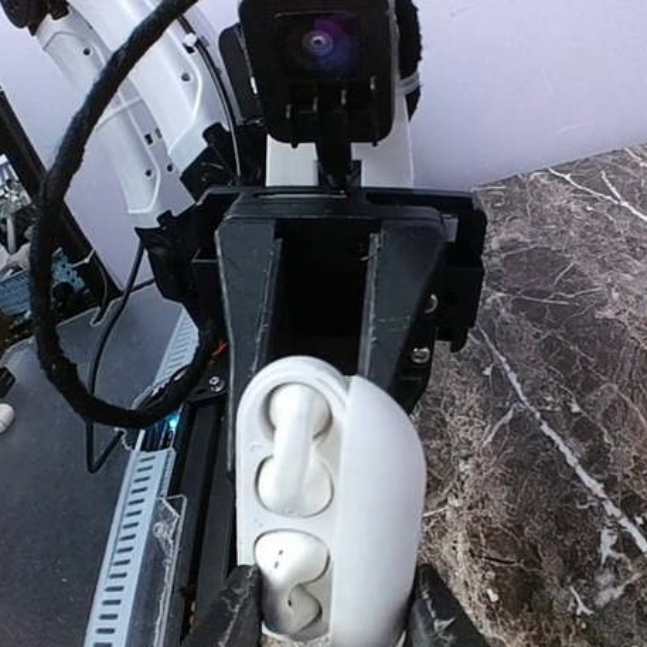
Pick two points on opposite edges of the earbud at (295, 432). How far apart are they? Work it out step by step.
True span ≈ 2.6 cm
Endpoints: (295, 384), (295, 517)
Apparent span = 517 − 384 = 133 px
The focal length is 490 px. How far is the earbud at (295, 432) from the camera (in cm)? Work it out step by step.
Distance from the camera = focal length × true span / apparent span = 490 × 2.6 / 133 = 9.6 cm
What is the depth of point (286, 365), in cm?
9.5
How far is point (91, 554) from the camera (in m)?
0.317
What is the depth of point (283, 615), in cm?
9.0
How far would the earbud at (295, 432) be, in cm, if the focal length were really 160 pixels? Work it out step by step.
Distance from the camera = focal length × true span / apparent span = 160 × 2.6 / 133 = 3.1 cm
